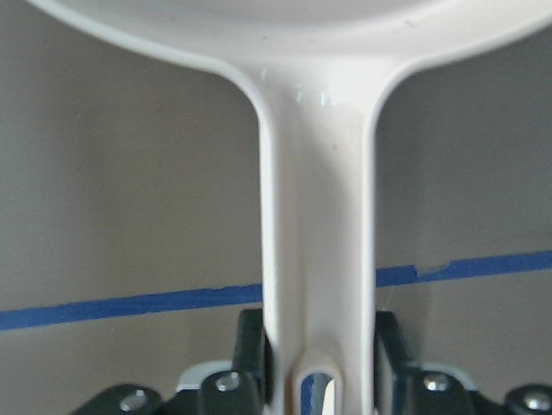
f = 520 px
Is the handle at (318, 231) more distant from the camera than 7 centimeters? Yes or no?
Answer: yes
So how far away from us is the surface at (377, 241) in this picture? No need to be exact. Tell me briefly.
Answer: Close to 23 centimeters.
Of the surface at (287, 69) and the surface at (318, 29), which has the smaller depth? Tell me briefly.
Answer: The surface at (287, 69), I think.
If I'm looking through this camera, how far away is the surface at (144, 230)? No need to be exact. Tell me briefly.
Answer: Estimated at 22 centimeters.
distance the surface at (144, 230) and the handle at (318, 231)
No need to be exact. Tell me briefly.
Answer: Roughly 10 centimeters.
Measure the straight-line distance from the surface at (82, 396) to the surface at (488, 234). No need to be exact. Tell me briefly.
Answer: Roughly 20 centimeters.
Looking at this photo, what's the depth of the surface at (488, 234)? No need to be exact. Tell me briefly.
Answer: Somewhere near 23 centimeters.
